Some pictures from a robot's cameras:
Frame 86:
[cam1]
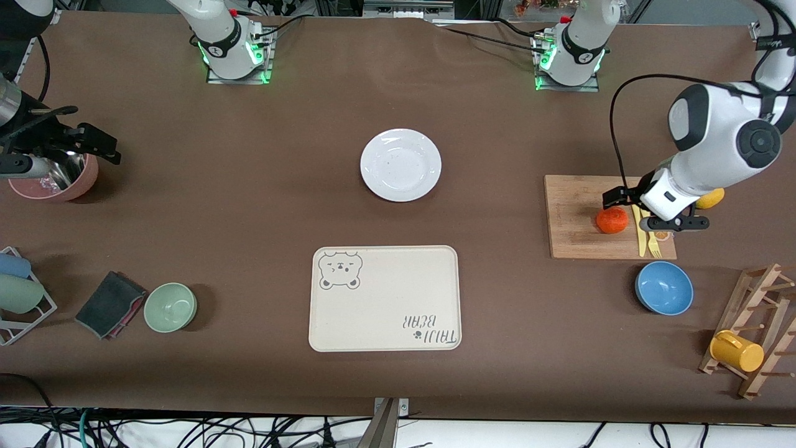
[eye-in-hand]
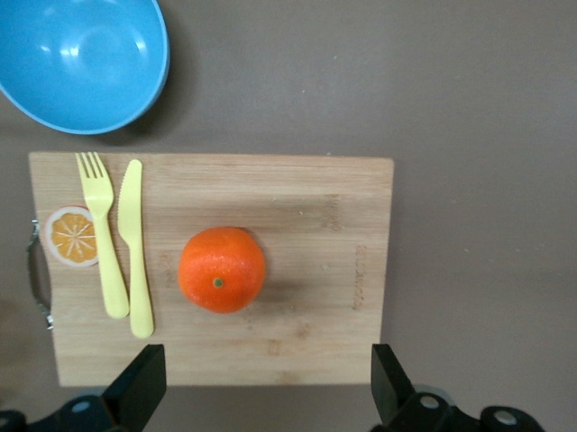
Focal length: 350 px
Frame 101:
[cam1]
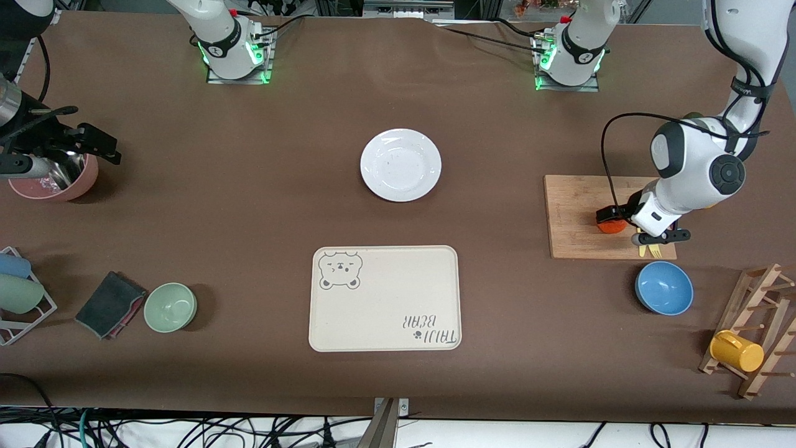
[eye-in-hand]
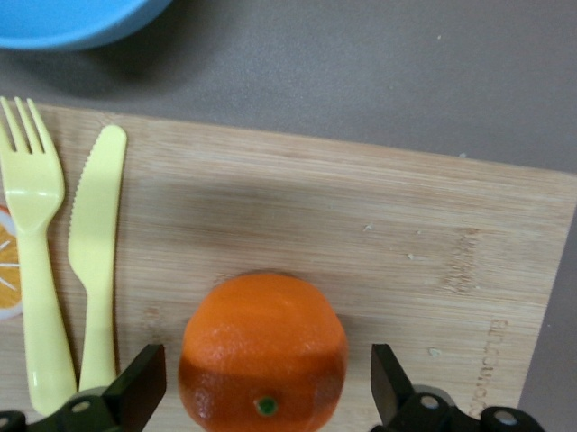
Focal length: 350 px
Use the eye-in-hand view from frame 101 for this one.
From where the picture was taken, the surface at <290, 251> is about 178 mm away.
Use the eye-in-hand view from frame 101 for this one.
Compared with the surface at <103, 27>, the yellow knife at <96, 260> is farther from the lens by 55 mm.
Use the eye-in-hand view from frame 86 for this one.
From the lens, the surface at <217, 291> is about 282 mm away.
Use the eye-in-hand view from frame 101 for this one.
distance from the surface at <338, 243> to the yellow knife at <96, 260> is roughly 120 mm
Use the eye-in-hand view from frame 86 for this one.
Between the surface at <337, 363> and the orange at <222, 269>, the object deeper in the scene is the surface at <337, 363>.
